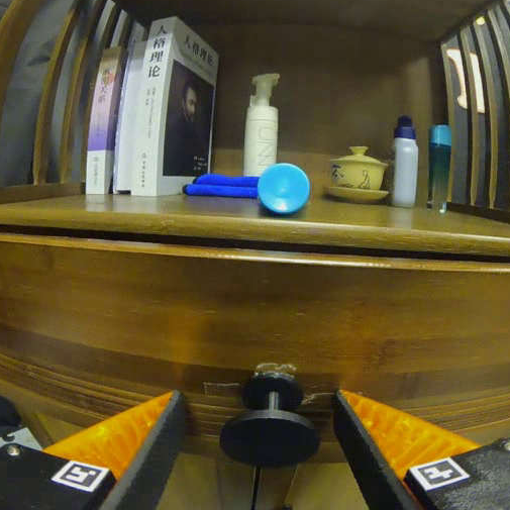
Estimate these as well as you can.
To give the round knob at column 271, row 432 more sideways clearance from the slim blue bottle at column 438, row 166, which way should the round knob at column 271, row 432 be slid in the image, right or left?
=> left
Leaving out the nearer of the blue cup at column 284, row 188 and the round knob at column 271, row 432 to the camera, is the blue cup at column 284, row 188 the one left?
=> yes
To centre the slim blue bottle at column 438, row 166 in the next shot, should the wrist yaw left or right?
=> right
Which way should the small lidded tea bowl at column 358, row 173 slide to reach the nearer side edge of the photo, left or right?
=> right
